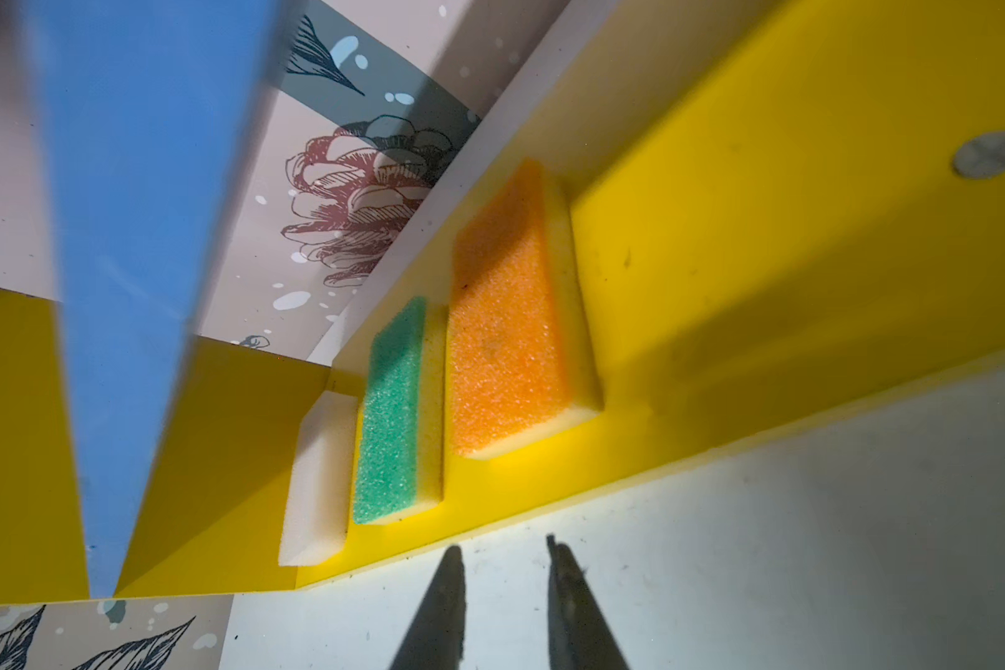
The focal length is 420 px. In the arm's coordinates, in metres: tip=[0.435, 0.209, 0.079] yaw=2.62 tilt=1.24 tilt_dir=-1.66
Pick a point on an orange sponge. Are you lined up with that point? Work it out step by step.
Orange sponge: pixel (522, 386)
Where the gripper would land if lowered straight down: (664, 575)
Offset right in the picture ≈ -0.023 m
Offset up in the picture ≈ 0.057 m
Picture right, in the arm's axes = (cos(yaw), sin(yaw)) = (cos(2.62), sin(2.62)) = (-0.867, 0.498)
Picture up, in the arm's axes = (-sin(yaw), cos(yaw)) = (-0.498, -0.867)
Move = offset right * picture right + offset up * picture up = -0.023 * (-0.867, 0.498) + 0.057 * (-0.498, -0.867) = (-0.008, -0.061) m
New position = tip + move = (0.435, 0.209) + (-0.008, -0.061) = (0.427, 0.148) m
Length of the move = sqrt((-0.008)^2 + (-0.061)^2) = 0.062 m
Lined up (within 0.02 m)? 0.062 >= 0.02, so no
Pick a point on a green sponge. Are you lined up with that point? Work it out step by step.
Green sponge: pixel (397, 482)
Where the gripper would land if lowered straight down: (664, 575)
Offset right in the picture ≈ -0.121 m
Offset up in the picture ≈ 0.044 m
Picture right, in the arm's axes = (cos(yaw), sin(yaw)) = (cos(2.62), sin(2.62)) = (-0.867, 0.498)
Picture up, in the arm's axes = (-sin(yaw), cos(yaw)) = (-0.498, -0.867)
Move = offset right * picture right + offset up * picture up = -0.121 * (-0.867, 0.498) + 0.044 * (-0.498, -0.867) = (0.083, -0.098) m
New position = tip + move = (0.435, 0.209) + (0.083, -0.098) = (0.518, 0.111) m
Length of the move = sqrt(0.083^2 + (-0.098)^2) = 0.128 m
Lined up (within 0.02 m)? 0.128 >= 0.02, so no
